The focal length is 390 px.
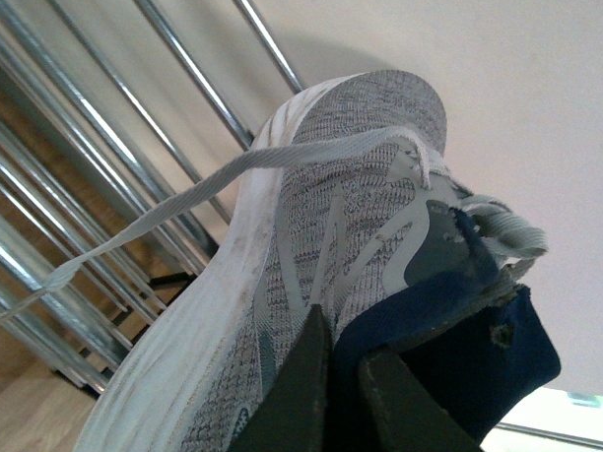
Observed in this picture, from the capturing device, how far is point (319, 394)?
0.067 meters

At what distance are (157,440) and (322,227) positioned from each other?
3.01 inches

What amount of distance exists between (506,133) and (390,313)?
0.215 metres

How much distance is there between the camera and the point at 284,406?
0.064 m

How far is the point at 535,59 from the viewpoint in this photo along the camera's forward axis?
0.216 m

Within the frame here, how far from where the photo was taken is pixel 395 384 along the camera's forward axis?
2.73 inches

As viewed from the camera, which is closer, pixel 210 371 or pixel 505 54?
pixel 210 371

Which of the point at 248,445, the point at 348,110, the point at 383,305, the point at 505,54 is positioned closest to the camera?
the point at 248,445

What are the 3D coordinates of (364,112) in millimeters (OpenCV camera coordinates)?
(26, -47, 164)

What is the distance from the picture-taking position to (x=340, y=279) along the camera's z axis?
99 mm

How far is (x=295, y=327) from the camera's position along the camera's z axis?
0.105m

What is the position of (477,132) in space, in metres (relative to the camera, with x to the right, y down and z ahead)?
(0.116, -0.062, 0.257)

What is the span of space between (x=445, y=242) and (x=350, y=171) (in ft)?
0.149

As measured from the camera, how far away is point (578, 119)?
0.226 meters

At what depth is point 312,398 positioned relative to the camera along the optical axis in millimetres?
66

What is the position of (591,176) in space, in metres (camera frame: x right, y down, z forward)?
(0.183, -0.031, 0.244)

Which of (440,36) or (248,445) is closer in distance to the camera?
(248,445)

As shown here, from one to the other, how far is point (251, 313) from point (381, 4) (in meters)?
0.201

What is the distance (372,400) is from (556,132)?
0.776 feet

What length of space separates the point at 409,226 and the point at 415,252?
0.034ft

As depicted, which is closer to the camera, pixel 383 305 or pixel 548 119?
pixel 383 305

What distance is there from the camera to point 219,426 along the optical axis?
100 mm

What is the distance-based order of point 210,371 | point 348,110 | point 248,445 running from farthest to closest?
point 348,110, point 210,371, point 248,445
